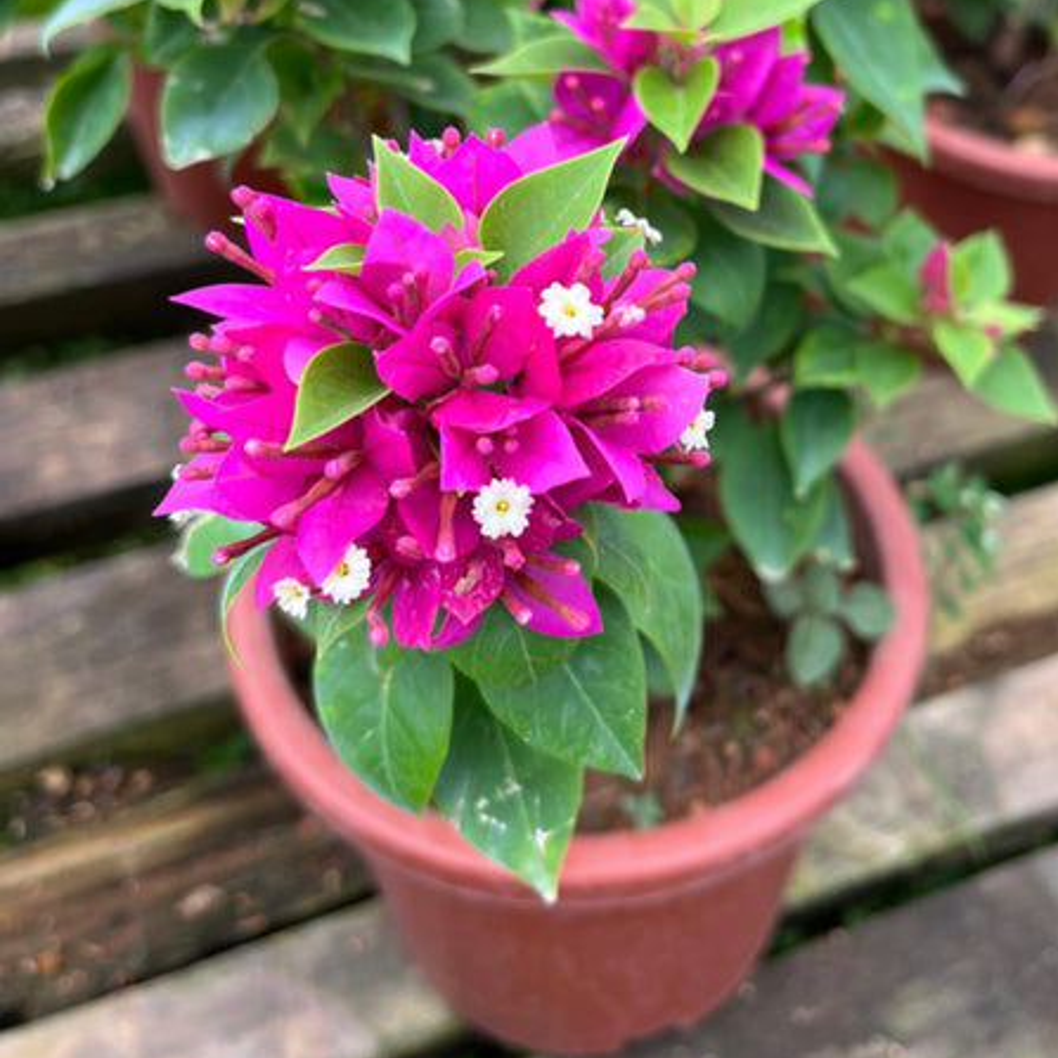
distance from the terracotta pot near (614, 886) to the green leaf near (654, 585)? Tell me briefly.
approx 0.131 metres
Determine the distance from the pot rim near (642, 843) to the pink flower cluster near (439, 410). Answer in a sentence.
The distance is about 0.212 metres.
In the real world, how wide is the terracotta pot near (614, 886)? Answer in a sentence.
It's about 0.179 metres across.
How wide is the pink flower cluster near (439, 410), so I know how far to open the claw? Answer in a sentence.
It measures about 0.103 metres.
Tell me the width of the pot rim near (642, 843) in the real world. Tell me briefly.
The pot rim near (642, 843): about 0.177 metres.
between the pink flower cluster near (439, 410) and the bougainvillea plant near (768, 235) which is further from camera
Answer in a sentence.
That's the bougainvillea plant.
